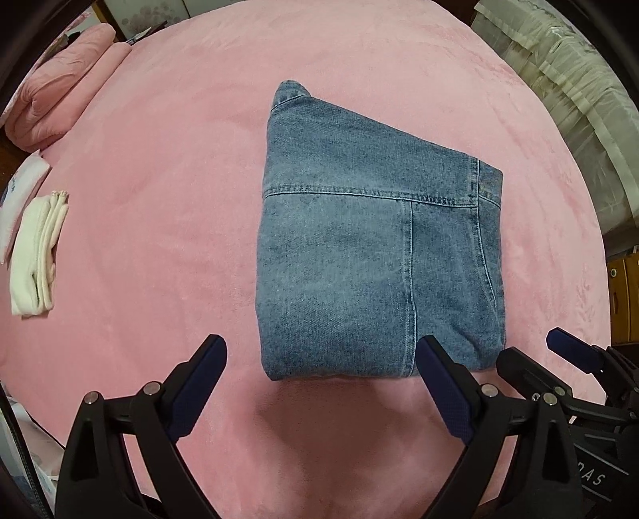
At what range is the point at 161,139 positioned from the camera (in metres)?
0.333

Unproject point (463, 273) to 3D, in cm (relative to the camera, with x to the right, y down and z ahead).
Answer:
(15.2, 0.2, 22.5)

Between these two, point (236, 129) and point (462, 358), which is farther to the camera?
point (236, 129)

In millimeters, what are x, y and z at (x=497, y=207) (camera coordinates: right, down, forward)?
(216, -76, 230)

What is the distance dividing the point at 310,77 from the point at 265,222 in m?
0.303

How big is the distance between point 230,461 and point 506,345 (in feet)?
1.182

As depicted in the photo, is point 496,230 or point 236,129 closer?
point 496,230

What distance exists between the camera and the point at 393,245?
23.8 centimetres

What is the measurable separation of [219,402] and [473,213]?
0.358m

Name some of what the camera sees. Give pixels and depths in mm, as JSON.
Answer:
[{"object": "pink blanket", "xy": [167, 191], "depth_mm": 301}, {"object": "folded denim garment", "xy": [375, 248], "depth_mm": 239}]

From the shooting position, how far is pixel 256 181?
11.51 inches

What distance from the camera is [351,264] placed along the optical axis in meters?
0.237

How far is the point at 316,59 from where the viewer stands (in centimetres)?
35.0

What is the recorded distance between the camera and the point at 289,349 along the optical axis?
22.2 cm

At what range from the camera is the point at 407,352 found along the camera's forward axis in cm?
21.7

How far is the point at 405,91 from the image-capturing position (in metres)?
0.311

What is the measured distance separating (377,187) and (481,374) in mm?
244
